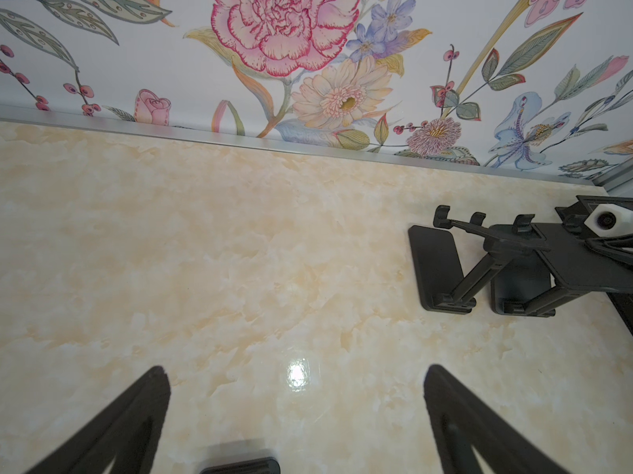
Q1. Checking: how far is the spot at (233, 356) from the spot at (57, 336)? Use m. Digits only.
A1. 0.160

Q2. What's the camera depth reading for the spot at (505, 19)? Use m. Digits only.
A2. 0.325

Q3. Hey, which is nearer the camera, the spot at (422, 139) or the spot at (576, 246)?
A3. spot at (576, 246)

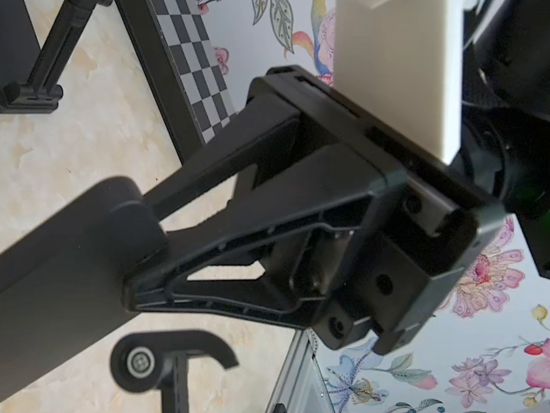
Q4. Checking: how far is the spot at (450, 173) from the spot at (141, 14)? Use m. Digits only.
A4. 0.474

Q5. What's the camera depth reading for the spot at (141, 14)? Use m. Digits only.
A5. 0.516

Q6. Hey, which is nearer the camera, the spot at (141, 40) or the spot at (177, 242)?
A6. spot at (177, 242)

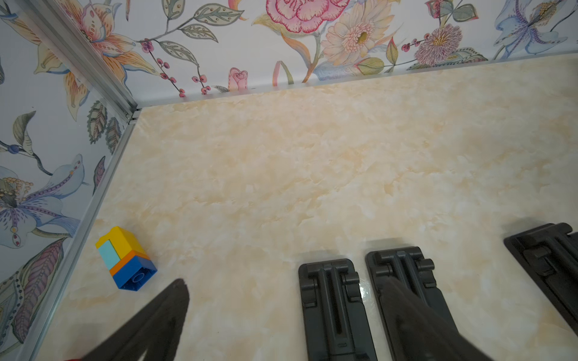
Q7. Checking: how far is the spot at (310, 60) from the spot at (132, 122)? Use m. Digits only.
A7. 0.427

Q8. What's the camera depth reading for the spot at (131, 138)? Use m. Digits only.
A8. 0.413

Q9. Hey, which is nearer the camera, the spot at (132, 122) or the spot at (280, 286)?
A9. spot at (280, 286)

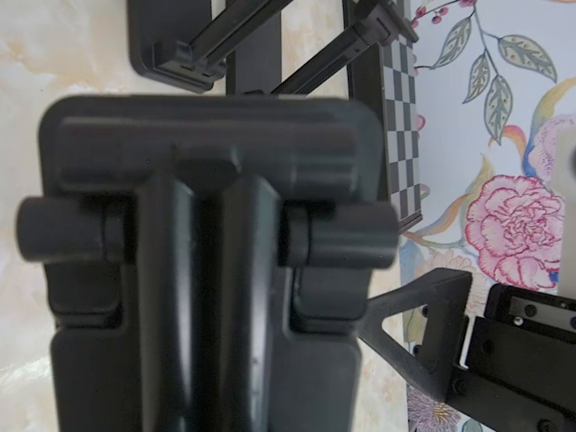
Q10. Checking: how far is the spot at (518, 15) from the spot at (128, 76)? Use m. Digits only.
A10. 0.620

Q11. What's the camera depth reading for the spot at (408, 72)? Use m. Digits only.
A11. 0.627

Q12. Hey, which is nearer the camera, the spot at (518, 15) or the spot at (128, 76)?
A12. spot at (128, 76)

